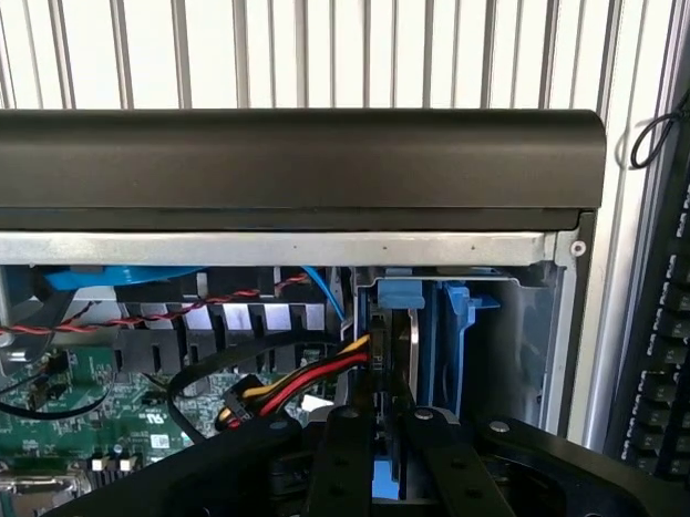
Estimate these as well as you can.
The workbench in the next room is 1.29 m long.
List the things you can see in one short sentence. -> I can see an open computer case with a circuit board, coloured cables and blue plastic parts, along with a black gripper and a ridged metallic surface.
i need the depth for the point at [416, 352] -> 0.169m.
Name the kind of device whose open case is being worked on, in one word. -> Computer
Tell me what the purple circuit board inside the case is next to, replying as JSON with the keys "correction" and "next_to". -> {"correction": "the circuit board is green, not purple", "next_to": "cables"}
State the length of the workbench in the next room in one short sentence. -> The workbench in the next room is 1.29 m long.
